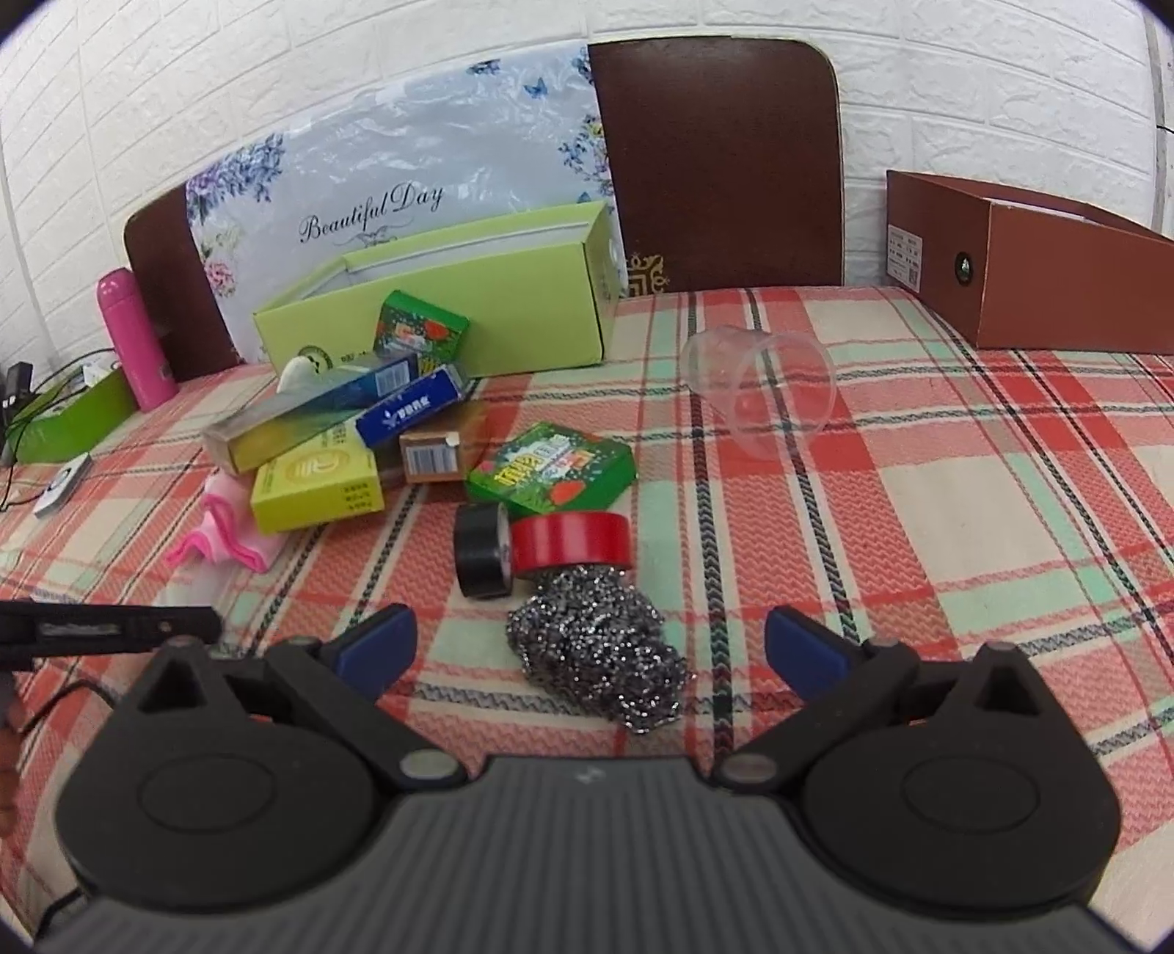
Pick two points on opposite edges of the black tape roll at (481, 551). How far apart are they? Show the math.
True size ≈ 4.0 cm
Edge pixels: (481, 502), (483, 599)
Size in pixels = √((483 - 481)² + (599 - 502)²) = 97 px
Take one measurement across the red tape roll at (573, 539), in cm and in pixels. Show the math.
True size ≈ 4.7 cm
Edge pixels: (509, 547), (631, 539)
Size in pixels = √((631 - 509)² + (547 - 539)²) = 122 px
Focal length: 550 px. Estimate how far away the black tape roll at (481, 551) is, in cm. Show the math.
Depth = focal length · true size / size in pixels = 550 · 4.0 / 97 = 22.7 cm
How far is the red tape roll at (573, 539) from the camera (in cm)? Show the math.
Depth = focal length · true size / size in pixels = 550 · 4.7 / 122 = 21.2 cm
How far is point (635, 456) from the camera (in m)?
0.29
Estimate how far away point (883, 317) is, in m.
0.37
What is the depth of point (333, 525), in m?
0.28
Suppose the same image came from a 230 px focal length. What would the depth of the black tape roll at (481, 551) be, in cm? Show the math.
Depth = focal length · true size / size in pixels = 230 · 4.0 / 97 = 9.5 cm
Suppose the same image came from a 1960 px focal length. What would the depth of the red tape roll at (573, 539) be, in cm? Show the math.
Depth = focal length · true size / size in pixels = 1960 · 4.7 / 122 = 75.5 cm
